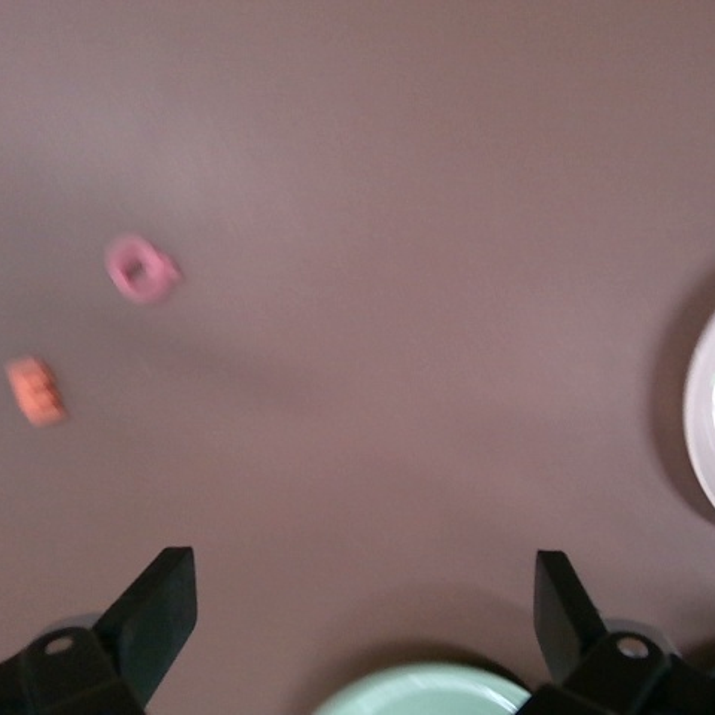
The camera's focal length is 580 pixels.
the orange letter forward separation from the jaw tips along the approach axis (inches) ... 7.7
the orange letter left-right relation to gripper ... left
